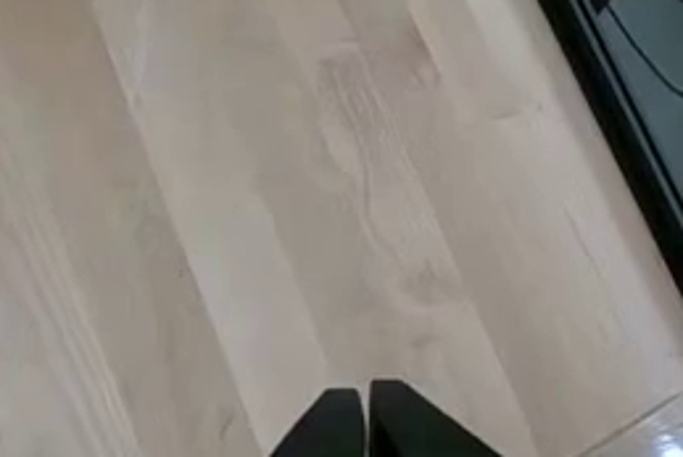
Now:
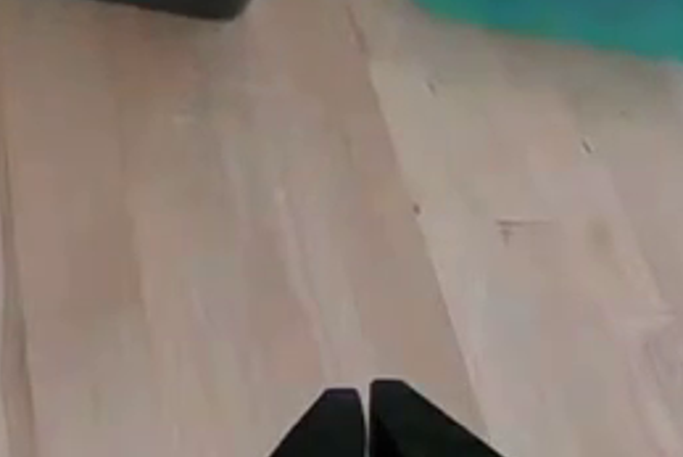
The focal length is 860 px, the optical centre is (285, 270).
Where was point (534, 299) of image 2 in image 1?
[206, 30]
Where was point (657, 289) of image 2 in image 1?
[343, 14]
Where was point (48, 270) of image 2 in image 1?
out of view
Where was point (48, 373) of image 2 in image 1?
out of view
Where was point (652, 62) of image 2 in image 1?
out of view
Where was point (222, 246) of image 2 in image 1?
out of view
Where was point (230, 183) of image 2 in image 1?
out of view
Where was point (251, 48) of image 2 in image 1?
out of view
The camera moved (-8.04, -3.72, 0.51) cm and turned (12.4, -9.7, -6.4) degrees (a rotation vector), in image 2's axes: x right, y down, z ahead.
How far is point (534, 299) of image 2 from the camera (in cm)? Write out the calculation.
Match in image 1: (206, 30)
Lens distortion: small
Corrected for the turn = (206, 30) rotated by (-12.4, 9.7, 6.4) degrees = (369, 223)
Parallax in x = 369 − 534 = -165 px
Pixels from centre = 369 − 285 = 84 px
Depth = (focal length × move right − pixels from centre × move ahead) ÷ parallax = (860 × (-8.04) − 84 × 0.51) ÷ (-165) = (-6914.4 − 42.84) ÷ (-165) = -6957.24 ÷ (-165) = 42.2 cm
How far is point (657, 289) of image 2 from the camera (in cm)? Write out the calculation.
Match in image 1: (343, 14)
Lens distortion: small
Corrected for the turn = (343, 14) rotated by (-12.4, 9.7, 6.4) degrees = (505, 219)
Parallax in x = 505 − 657 = -152 px
Pixels from centre = 505 − 285 = 220 px
Depth = (focal length × move right − pixels from centre × move ahead) ÷ parallax = (860 × (-8.04) − 220 × 0.51) ÷ (-152) = (-6914.4 − 112.2) ÷ (-152) = -7026.6 ÷ (-152) = 46.2 cm
